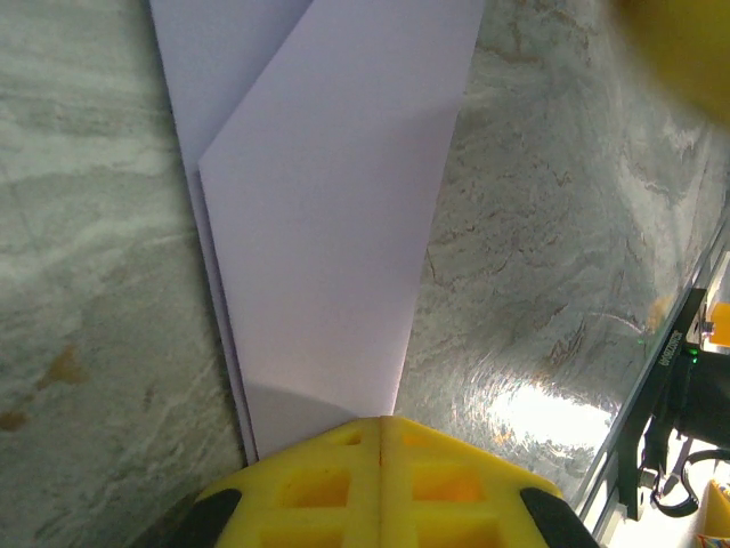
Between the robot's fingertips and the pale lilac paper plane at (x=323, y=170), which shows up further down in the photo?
The robot's fingertips
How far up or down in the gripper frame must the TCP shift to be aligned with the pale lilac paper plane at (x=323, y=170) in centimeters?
Up: 5.4 centimetres
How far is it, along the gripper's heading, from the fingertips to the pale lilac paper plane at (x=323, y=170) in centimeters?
1.0 centimetres
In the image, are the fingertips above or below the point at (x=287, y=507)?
Above
